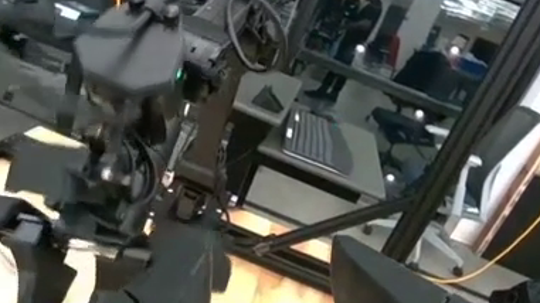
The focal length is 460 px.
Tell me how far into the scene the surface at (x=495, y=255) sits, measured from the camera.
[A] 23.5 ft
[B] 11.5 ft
[B] 11.5 ft

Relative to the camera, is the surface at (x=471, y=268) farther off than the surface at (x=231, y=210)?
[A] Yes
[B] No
[A] Yes

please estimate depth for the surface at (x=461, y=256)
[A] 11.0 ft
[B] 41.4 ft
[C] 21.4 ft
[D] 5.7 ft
[A] 11.0 ft

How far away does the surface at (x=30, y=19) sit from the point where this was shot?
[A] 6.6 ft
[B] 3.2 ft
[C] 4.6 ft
[A] 6.6 ft

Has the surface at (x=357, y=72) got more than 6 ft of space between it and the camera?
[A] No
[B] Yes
[B] Yes

